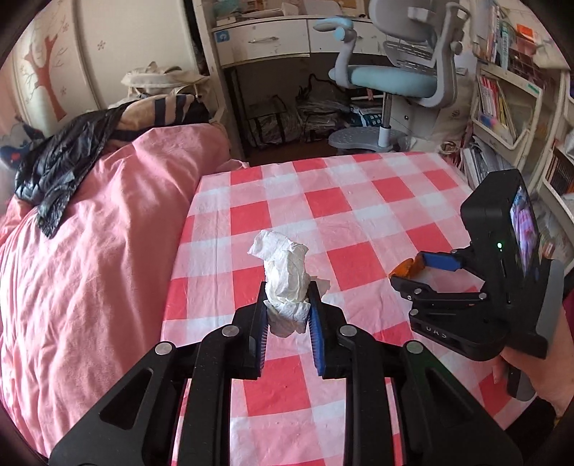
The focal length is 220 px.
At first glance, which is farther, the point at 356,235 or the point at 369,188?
the point at 369,188

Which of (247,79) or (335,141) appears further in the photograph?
(247,79)

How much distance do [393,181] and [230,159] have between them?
34.6cm

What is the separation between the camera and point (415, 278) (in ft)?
0.703

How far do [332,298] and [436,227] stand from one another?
18.1 cm

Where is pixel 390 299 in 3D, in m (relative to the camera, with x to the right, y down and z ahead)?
(0.109, 0.069, 0.204)

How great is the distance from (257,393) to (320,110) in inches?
55.03

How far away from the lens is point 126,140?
424mm

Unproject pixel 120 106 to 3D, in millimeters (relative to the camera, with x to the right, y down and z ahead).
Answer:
(-487, -375, 434)

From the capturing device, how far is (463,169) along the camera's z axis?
68.3cm

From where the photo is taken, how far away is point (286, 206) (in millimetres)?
310

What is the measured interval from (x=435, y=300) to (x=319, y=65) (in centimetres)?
157.4

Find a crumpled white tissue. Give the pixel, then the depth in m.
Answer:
(285, 272), 0.108 m

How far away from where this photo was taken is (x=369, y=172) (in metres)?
0.343

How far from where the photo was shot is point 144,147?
38.2cm

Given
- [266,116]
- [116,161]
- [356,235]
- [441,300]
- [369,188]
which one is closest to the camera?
[441,300]

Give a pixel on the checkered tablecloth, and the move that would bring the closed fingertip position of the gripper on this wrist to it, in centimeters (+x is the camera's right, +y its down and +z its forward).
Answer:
(359, 200), offset (10.6, -8.2, 17.3)

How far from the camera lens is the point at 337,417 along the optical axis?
13.6 cm

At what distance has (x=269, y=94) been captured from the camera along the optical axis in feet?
4.270
